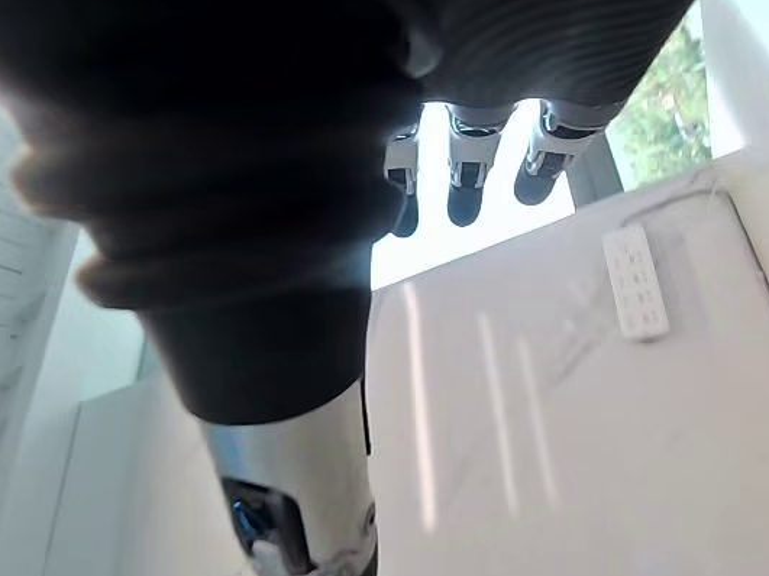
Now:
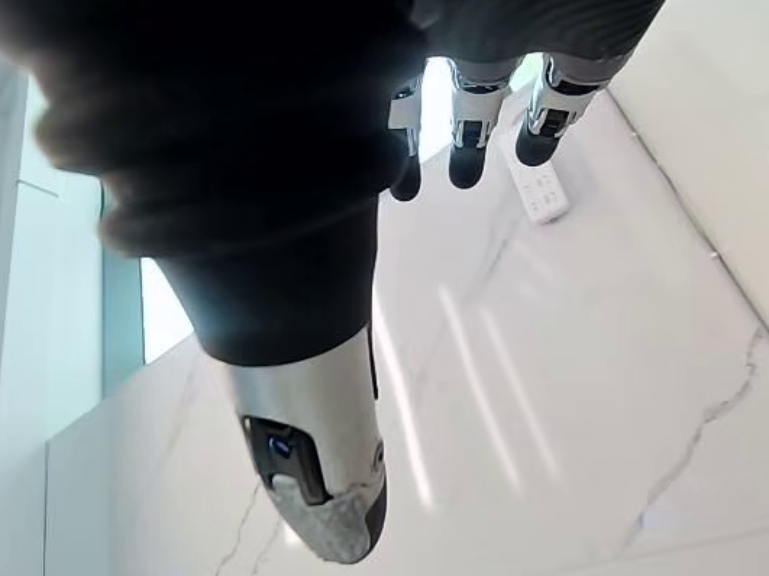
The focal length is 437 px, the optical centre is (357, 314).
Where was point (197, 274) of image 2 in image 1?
on the gripper
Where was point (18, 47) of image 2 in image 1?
on the gripper
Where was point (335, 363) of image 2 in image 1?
on the gripper
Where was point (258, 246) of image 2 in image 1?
on the gripper
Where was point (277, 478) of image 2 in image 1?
on the gripper
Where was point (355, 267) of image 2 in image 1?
on the gripper
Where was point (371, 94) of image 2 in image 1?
on the gripper
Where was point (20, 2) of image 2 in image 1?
on the gripper
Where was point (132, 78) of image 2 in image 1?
on the gripper
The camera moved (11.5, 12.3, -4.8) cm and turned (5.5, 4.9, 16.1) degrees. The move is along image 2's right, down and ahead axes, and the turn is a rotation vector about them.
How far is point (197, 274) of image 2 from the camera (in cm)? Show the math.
Match in image 1: it moves with the camera, so can't triangulate
Depth ≈ 4.4 cm
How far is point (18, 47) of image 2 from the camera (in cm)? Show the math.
Match in image 1: it moves with the camera, so can't triangulate
Depth ≈ 4.4 cm
